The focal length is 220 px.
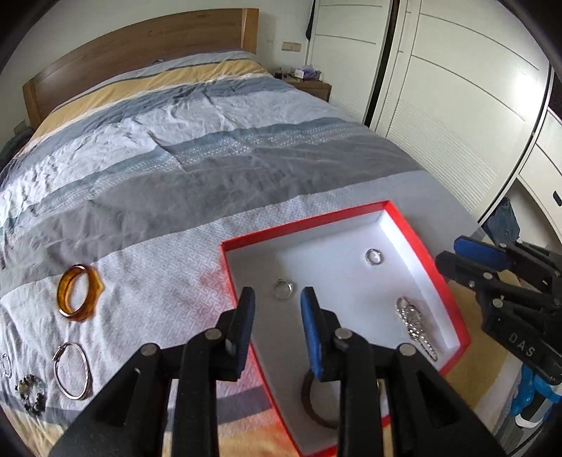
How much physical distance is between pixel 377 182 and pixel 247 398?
13.85 inches

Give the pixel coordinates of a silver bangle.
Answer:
[71, 370]

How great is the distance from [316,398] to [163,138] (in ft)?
1.703

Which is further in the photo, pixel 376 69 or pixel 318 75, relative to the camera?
pixel 318 75

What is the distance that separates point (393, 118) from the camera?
39.23 inches

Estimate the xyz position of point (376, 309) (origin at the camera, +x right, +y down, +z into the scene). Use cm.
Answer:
(10.1, 7.5, 19.9)

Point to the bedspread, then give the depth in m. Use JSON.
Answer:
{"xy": [158, 183], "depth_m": 0.291}

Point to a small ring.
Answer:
(282, 289)

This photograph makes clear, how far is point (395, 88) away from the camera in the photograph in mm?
876

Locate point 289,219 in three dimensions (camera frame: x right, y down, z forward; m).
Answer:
(0.014, -0.021, 0.260)

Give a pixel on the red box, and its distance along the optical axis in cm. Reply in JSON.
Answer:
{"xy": [301, 229], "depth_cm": 21.8}

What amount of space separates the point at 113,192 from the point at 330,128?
1.572 ft

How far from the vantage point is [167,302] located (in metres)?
0.183

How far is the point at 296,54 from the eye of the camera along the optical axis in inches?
52.33

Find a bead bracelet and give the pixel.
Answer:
(31,390)

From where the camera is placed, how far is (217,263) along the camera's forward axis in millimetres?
214

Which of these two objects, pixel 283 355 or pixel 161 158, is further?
pixel 161 158

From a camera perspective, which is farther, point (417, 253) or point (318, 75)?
point (318, 75)

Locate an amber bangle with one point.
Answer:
(79, 297)

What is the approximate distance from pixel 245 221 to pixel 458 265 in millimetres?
218

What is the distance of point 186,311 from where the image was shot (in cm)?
18.1

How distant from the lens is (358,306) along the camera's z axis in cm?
20.1

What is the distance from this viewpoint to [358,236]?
251 millimetres
